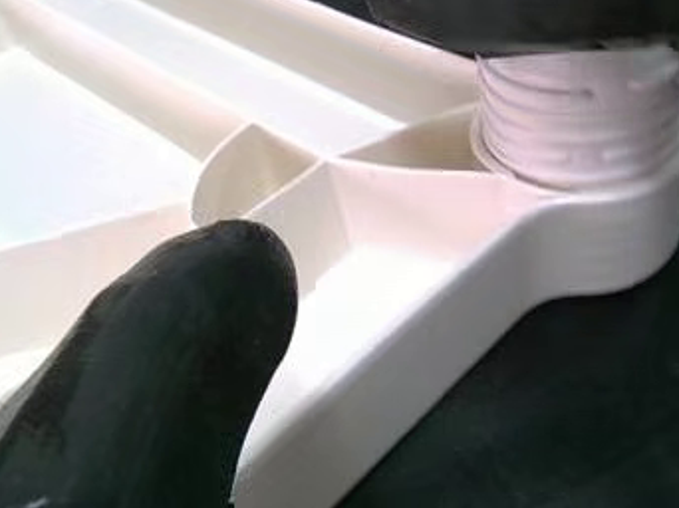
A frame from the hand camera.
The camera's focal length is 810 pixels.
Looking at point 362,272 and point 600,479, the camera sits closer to point 600,479.
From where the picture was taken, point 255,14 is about 28.7 cm away.
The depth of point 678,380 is 18.3 cm.
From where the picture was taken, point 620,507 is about 16.9 cm away.
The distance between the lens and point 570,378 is 18.9 cm.
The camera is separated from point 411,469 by 18.3 cm.
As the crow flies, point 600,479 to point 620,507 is 0.7 cm.
